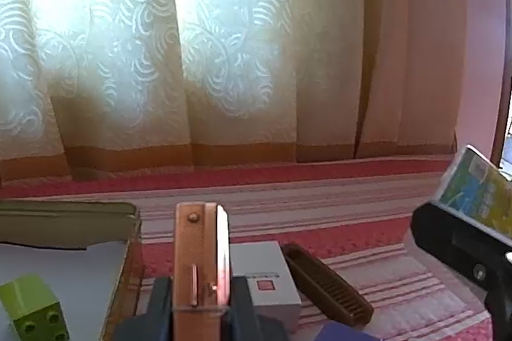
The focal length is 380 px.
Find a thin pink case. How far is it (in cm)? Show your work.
Location: (200, 314)
Opposite edges: (173, 319), (227, 319)
Apparent span = 227 - 173 = 54 px
Real span ≈ 1.5 cm
Depth = focal length · real span / apparent span = 380 · 1.5 / 54 = 10.6 cm
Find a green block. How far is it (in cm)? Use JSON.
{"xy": [32, 307], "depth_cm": 19.5}
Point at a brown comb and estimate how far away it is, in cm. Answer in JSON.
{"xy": [327, 286], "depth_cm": 25.3}
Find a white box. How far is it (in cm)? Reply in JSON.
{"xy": [266, 286], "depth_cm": 23.7}
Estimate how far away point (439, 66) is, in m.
0.511
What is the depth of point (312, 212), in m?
0.394
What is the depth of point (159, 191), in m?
0.440
